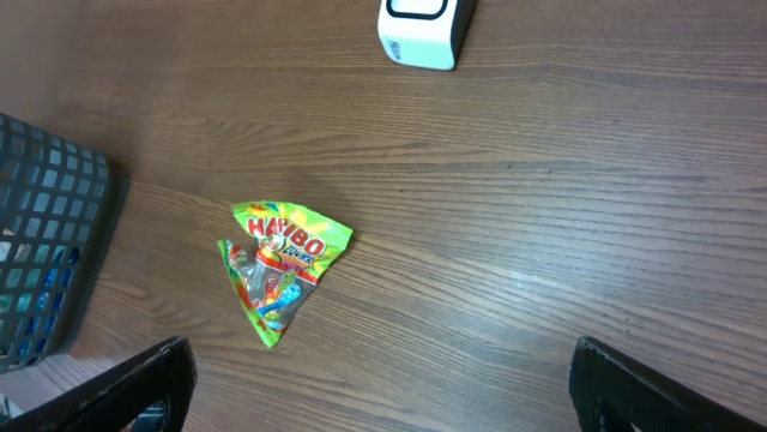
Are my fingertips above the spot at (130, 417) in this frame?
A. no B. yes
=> B.
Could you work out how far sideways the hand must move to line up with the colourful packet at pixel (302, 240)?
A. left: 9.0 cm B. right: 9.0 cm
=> A.
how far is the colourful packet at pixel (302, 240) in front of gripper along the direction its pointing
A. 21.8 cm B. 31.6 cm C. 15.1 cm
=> B.
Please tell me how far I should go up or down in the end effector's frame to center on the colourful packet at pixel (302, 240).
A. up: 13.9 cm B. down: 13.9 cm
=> B.
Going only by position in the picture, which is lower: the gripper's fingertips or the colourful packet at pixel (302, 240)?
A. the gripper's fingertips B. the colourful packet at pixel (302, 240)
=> A.
